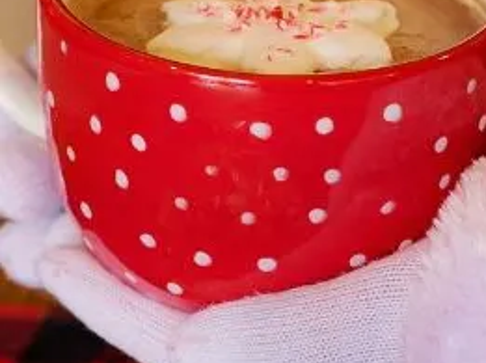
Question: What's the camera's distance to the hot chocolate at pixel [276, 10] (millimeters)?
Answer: 591

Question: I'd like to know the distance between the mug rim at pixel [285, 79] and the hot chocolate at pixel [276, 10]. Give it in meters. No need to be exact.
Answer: 0.07

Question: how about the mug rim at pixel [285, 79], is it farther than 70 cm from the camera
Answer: no

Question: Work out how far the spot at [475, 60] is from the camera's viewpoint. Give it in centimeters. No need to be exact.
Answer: 55

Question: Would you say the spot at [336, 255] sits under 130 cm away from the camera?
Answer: yes

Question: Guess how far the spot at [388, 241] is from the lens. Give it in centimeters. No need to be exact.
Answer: 55

